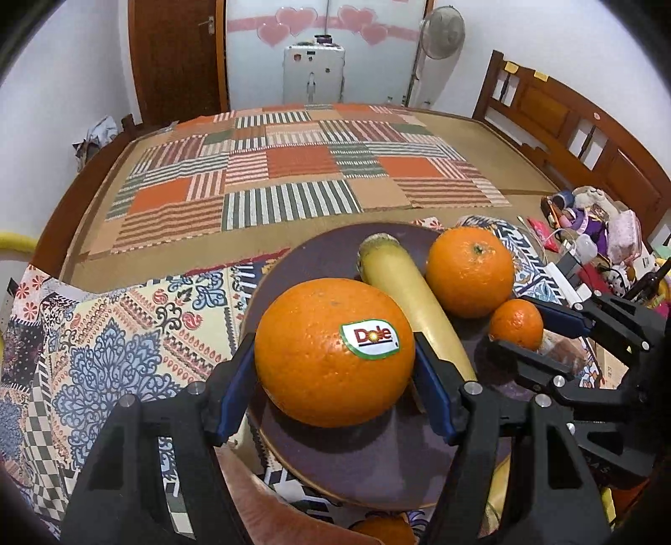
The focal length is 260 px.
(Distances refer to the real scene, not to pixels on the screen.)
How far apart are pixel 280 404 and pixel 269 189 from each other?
539mm

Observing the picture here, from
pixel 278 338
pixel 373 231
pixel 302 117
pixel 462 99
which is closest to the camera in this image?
pixel 278 338

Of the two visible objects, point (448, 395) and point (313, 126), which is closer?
point (448, 395)

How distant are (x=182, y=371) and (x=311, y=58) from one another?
5.294ft

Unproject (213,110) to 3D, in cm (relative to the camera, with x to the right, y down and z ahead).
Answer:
(-115.9, -150.5, 187.4)

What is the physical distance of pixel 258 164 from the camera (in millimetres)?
619

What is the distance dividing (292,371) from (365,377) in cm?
2.4

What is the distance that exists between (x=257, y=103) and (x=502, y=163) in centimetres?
164.3

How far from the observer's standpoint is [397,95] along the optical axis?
1747 millimetres

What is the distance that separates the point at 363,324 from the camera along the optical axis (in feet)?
0.279

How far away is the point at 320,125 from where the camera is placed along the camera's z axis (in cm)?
81.4

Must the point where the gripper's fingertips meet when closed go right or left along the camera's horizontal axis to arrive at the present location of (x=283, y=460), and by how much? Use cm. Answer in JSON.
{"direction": "left", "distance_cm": 2.4}

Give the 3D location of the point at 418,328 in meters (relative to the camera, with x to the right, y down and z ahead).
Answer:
(0.043, 0.030, 0.128)

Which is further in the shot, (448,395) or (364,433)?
(364,433)

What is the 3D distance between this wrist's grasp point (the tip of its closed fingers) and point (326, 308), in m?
0.047

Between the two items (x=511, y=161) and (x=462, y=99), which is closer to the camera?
(x=511, y=161)

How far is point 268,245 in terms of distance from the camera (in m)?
0.453

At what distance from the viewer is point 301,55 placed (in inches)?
42.85

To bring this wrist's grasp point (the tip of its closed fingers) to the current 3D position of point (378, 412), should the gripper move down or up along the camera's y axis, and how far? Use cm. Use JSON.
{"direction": "down", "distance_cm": 1.8}

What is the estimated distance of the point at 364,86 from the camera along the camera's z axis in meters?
1.642

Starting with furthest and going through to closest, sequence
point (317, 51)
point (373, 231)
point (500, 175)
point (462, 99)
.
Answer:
point (462, 99), point (317, 51), point (500, 175), point (373, 231)

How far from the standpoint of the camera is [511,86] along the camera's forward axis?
2.941 ft

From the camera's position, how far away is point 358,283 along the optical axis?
0.105 metres

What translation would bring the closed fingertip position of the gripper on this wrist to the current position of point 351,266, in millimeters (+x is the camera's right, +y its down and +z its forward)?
(11, -37, 48)

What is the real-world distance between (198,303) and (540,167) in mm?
1470

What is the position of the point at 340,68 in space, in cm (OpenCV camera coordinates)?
(2.4, -119.5, 117.9)

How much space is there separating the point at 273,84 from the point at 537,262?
6.323ft
